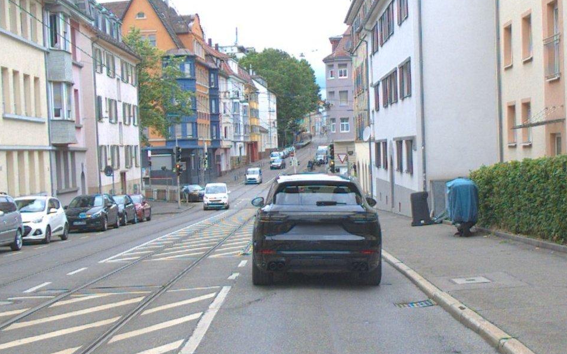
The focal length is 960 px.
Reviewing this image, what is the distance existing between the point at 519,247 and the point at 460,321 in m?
8.56

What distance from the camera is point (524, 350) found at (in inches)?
317

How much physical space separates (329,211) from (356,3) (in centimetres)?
4905

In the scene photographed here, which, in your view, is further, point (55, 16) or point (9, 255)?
point (55, 16)

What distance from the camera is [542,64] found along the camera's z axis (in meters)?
28.5

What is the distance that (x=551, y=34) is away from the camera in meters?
27.8

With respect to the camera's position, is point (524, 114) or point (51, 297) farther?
point (524, 114)

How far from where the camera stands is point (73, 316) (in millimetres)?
12182

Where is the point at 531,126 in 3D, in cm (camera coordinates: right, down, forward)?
(689, -136, 2638)

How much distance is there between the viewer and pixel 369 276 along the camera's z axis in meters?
14.1

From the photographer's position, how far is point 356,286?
14.6m

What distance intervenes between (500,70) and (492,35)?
156 centimetres

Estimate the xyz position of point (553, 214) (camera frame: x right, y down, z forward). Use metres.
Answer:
(5.20, 0.69, 18.27)

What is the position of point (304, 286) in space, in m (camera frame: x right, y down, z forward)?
(0.32, 1.56, 14.34)

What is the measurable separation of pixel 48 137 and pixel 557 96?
27389 mm

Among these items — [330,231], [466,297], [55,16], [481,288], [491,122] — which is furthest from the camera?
[55,16]

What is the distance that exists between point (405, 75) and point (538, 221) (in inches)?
782

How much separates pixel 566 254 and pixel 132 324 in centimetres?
847

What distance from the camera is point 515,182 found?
69.0ft

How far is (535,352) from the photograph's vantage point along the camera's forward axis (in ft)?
25.9

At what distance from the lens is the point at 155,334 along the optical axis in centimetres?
1016

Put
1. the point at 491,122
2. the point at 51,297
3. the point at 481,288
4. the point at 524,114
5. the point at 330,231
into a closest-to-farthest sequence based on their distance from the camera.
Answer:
the point at 481,288 → the point at 330,231 → the point at 51,297 → the point at 524,114 → the point at 491,122
